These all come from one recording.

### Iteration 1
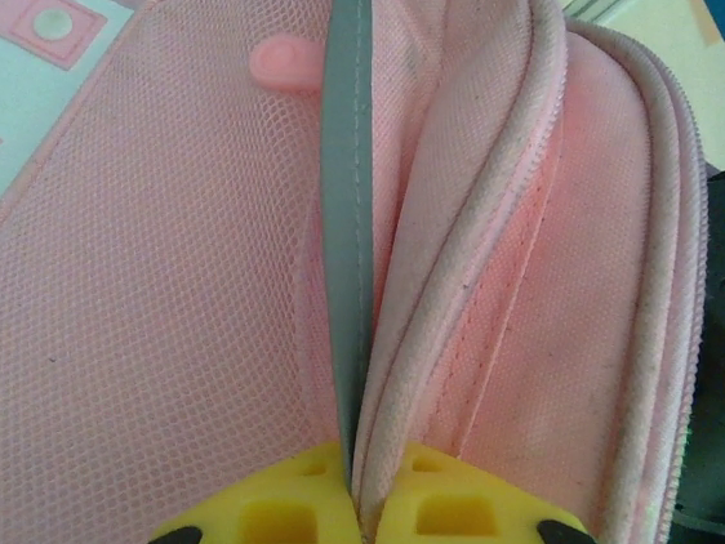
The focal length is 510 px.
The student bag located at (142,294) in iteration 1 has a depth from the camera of 0.149 meters.
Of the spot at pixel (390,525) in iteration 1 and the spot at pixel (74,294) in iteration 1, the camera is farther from the spot at pixel (74,294) in iteration 1.

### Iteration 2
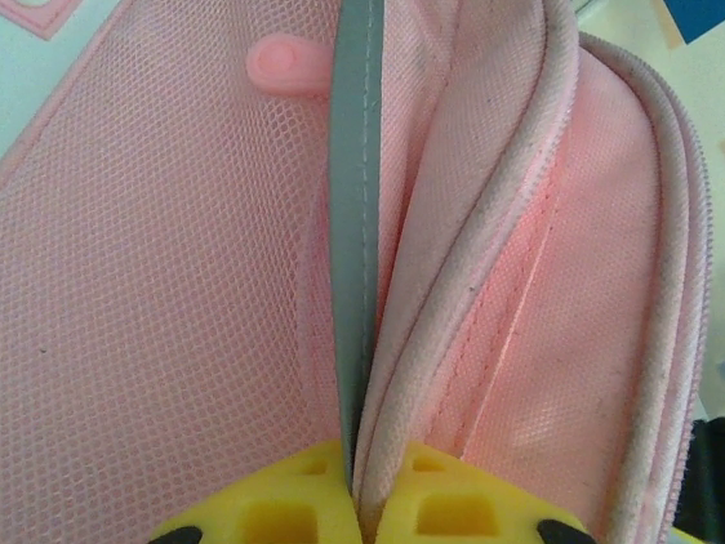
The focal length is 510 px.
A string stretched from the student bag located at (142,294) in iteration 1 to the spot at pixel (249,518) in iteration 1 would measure 0.100 meters.

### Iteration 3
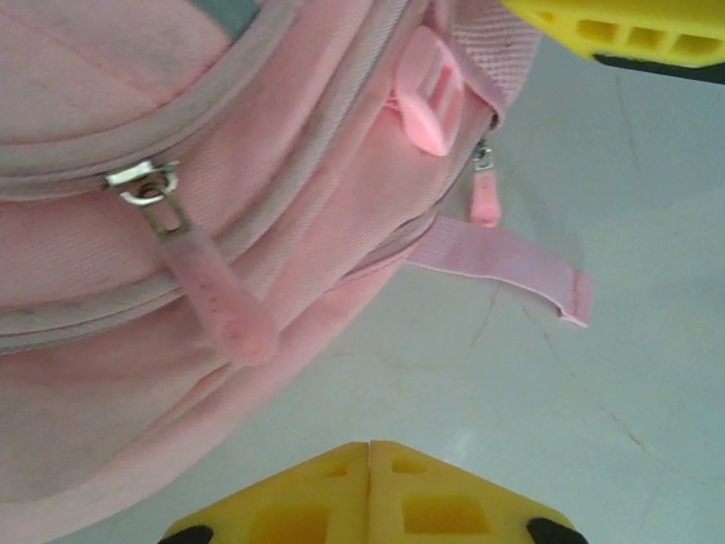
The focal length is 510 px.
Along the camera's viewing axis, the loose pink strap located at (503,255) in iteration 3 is 0.239 meters out.

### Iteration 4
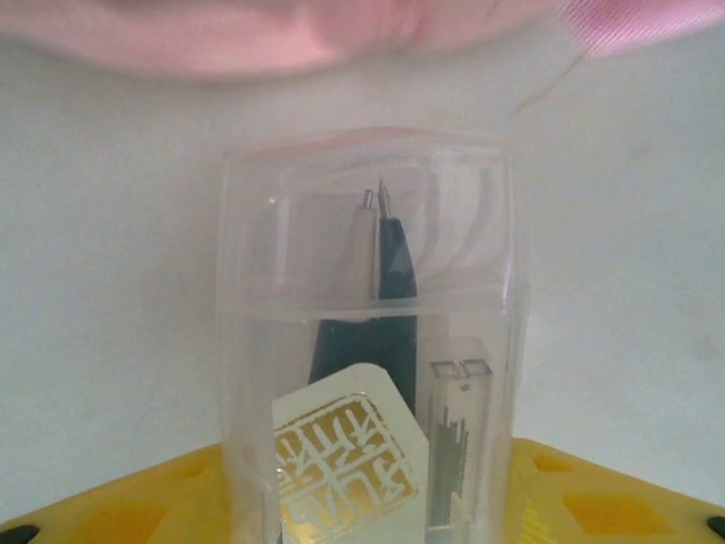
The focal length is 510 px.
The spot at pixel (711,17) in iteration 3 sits 0.115 meters from the camera.
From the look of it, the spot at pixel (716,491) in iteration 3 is 0.272 meters from the camera.

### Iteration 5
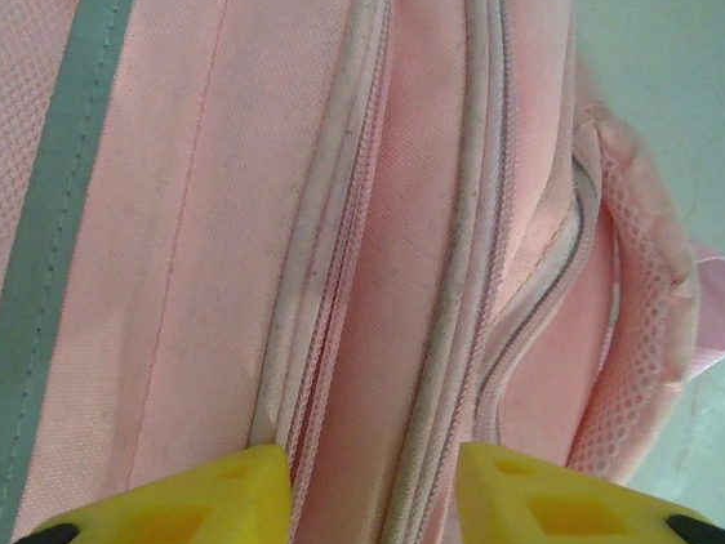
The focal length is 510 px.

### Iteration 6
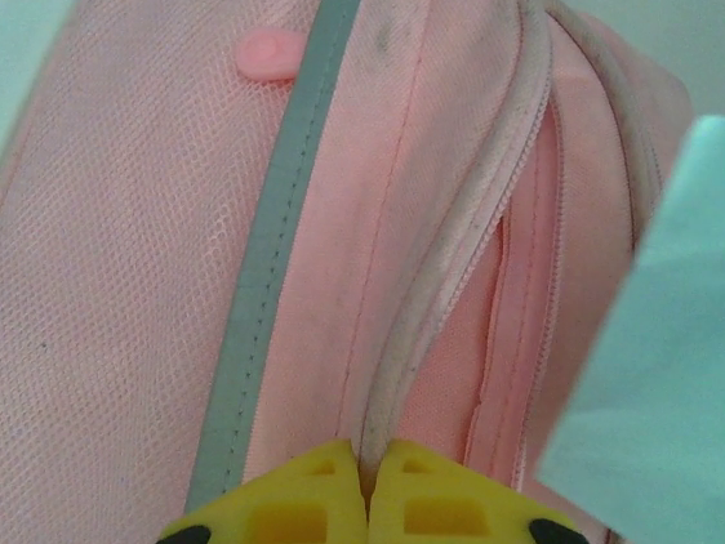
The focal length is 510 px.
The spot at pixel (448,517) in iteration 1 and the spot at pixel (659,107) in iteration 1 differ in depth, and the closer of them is the spot at pixel (448,517) in iteration 1.
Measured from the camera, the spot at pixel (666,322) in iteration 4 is 0.166 meters away.
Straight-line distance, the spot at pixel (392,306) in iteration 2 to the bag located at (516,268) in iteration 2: 0.033 meters.
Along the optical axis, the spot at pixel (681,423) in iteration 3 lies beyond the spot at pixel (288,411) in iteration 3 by 0.085 meters.
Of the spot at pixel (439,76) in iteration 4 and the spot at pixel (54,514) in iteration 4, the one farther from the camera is the spot at pixel (439,76) in iteration 4.
